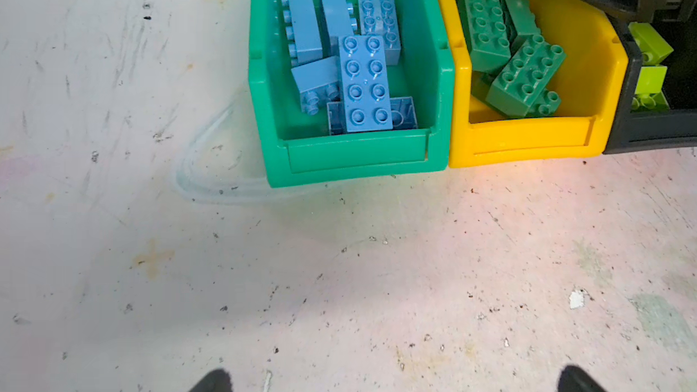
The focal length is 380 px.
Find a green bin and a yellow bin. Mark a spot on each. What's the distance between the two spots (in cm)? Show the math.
Green bin: pixel (356, 159), depth ≈ 24.9 cm
Yellow bin: pixel (524, 142), depth ≈ 26.9 cm
Difference in the image plane ≈ 11.9 cm
Depth difference = 26.9 - 24.9 = 2.0 cm
Straight-line distance = sqrt(difference in the image plane^2 + depth difference^2) = sqrt(11.9^2 + 2.0^2) = 12.1 cm
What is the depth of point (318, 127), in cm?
29.4
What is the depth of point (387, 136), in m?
0.248
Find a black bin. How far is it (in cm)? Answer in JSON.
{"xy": [684, 131], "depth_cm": 29.4}
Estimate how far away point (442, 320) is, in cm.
25.2
